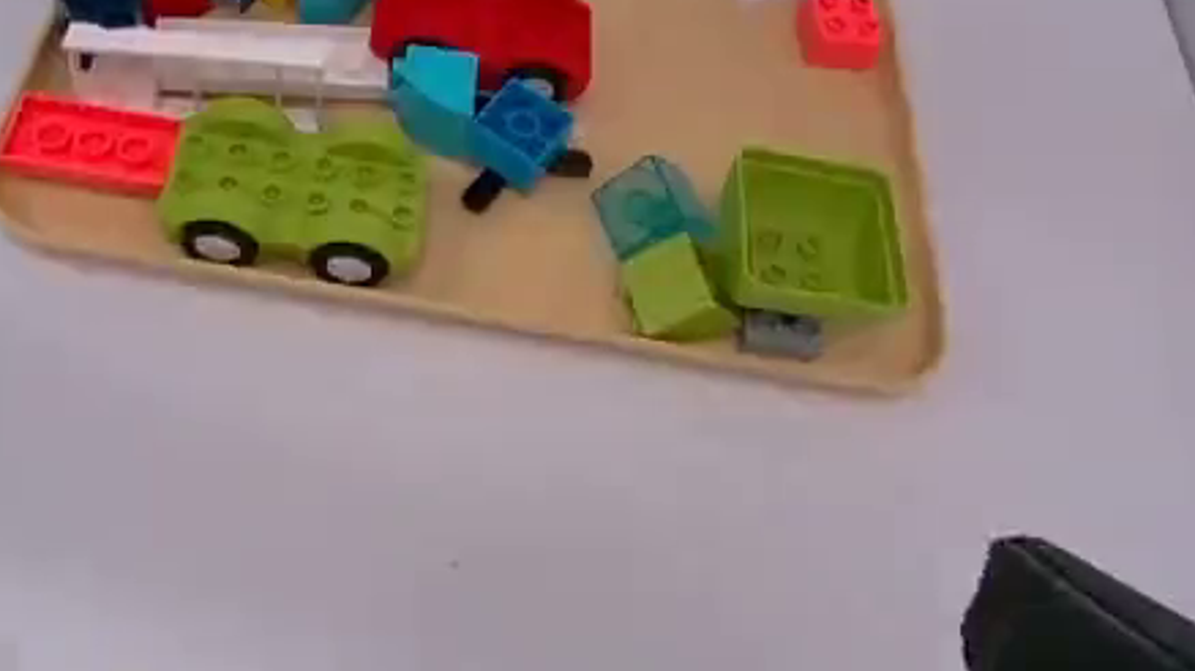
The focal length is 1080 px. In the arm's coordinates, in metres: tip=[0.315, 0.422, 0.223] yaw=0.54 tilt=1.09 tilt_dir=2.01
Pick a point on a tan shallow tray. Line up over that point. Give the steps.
Tan shallow tray: pixel (697, 75)
Spot straight below the gripper: below the image
Error right in the image ≈ 0.153 m
Error up in the image ≈ 0.314 m
Image right, in the arm's axes = (cos(yaw), sin(yaw)) = (cos(0.54), sin(0.54)) = (0.858, 0.514)
Image up, in the arm's axes = (-sin(yaw), cos(yaw)) = (-0.514, 0.858)
Move = error right × image right + error up × image up = 0.153 × (0.858, 0.514) + 0.314 × (-0.514, 0.858) = (-0.030, 0.348) m
Goal = tip + move = (0.315, 0.422) + (-0.030, 0.348) = (0.285, 0.770) m
Distance to move = √((-0.030)² + 0.348²) = 0.349 m
Already lined up (within 0.02 m)? 0.349 ≥ 0.02, so no
